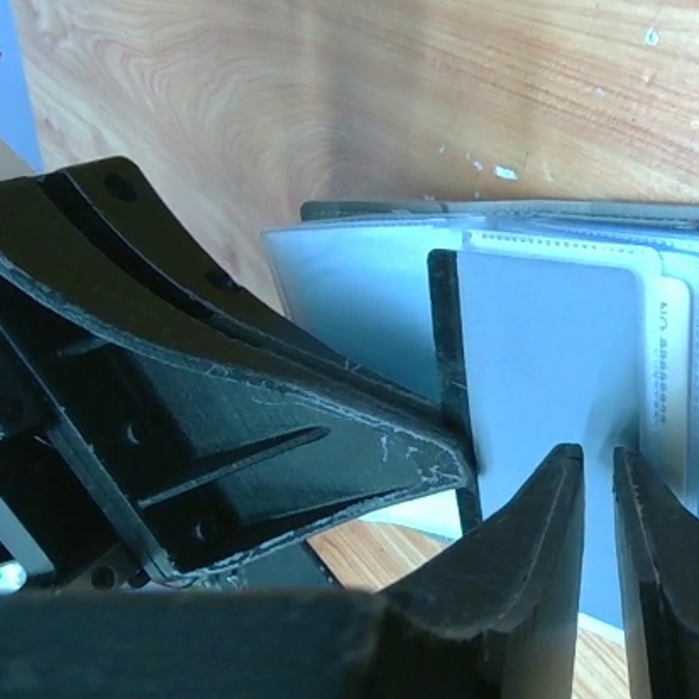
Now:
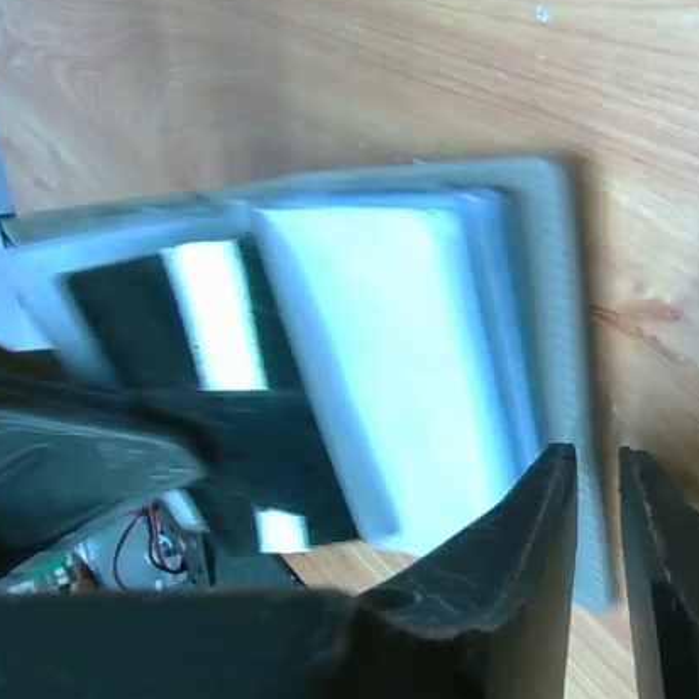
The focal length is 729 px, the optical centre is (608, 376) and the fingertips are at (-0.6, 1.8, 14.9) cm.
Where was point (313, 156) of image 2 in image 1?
[387, 158]
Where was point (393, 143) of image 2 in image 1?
[475, 149]
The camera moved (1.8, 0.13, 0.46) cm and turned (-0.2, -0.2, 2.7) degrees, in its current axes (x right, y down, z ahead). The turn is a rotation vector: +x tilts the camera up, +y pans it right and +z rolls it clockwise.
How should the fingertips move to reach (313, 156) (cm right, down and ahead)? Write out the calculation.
Match in image 1: (387, 158)
Lens distortion: small
Corrected for the turn = (387, 158) rotated by (0.2, 0.2, -2.7) degrees = (379, 166)
Shift in x = 379 − 313 = 66 px
Pixels from centre = 379 − 608 = -229 px
Depth = (focal length × move right − pixels from centre × move ahead) ÷ shift = (729 × 1.8 − (-229) × 0.46) ÷ 66 = (1312.2 − (-105.34)) ÷ 66 = 1417.54 ÷ 66 = 21.5 cm
Right of the camera = (x − centre x) × depth ÷ focal length = (313 − 608) × 21.5 ÷ 729 = -8.7 cm
Down from the camera = (y − centre y) × depth ÷ focal length = (156 − 376) × 21.5 ÷ 729 = -6.5 cm
Offset = (right, down, depth) − fingertips = (-8.7, -6.5, 21.5) − (-0.6, 1.8, 14.9) = (-8.1, -8.3, 6.6) cm
If I closed now, would that point be between the fingertips? no
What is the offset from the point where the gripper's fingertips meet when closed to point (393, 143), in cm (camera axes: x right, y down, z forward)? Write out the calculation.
Match in image 1: (475, 149)
Lens distortion: small
Corrected for the turn = (475, 149) rotated by (0.2, 0.2, -2.7) degrees = (467, 153)
Shift in x = 467 − 393 = 74 px
Pixels from centre = 467 − 608 = -141 px
Depth = (focal length × move right − pixels from centre × move ahead) ÷ shift = (729 × 1.8 − (-141) × 0.46) ÷ 74 = (1312.2 − (-64.86)) ÷ 74 = 1377.06 ÷ 74 = 18.6 cm
Right of the camera = (x − centre x) × depth ÷ focal length = (393 − 608) × 18.6 ÷ 729 = -5.5 cm
Down from the camera = (y − centre y) × depth ÷ focal length = (143 − 376) × 18.6 ÷ 729 = -5.9 cm
Offset = (right, down, depth) − fingertips = (-5.5, -5.9, 18.6) − (-0.6, 1.8, 14.9) = (-4.9, -7.7, 3.7) cm
If I closed now, would that point be between the fingertips? no
